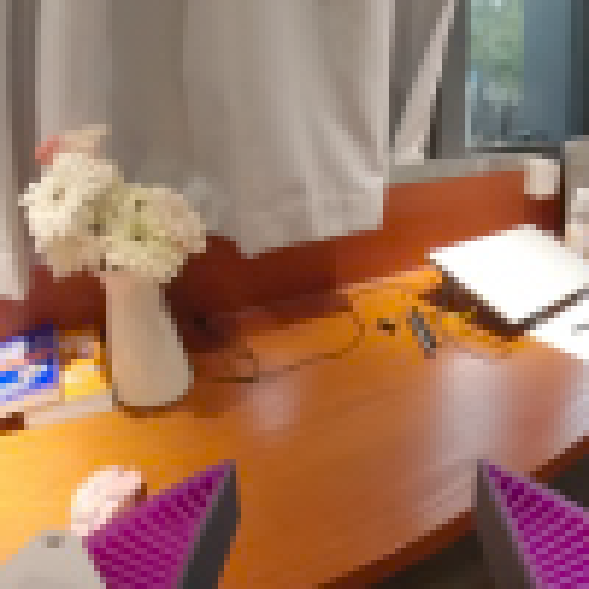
Question: What's the spatial distance between the long orange-brown desk at pixel column 338, row 409 and pixel column 191, row 20 (centimetres)? Tell me briefly.
Answer: Close to 64.0 centimetres.

Question: please estimate depth for the long orange-brown desk at pixel column 338, row 409
In centimetres, please. Answer in a sentence.
Answer: The long orange-brown desk at pixel column 338, row 409 sits about 71.2 centimetres away.

Question: The spot at pixel column 521, row 273 — depth (centimetres)? Answer in a sentence.
Answer: The depth is 95.1 centimetres.

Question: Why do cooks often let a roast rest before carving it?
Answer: Resting helps the meat hold on to its juices, so less liquid runs out when it is cut.

Question: Depth estimate for pixel column 138, row 468, please. In centimetres, please. Answer in a sentence.
Answer: Its depth is about 61.6 centimetres.

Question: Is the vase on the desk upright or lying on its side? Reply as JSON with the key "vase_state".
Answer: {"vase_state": "upright"}

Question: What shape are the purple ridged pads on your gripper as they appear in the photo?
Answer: Roughly triangular

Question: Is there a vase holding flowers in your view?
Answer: Yes, there is a pale vase with flowers in it on the desk.

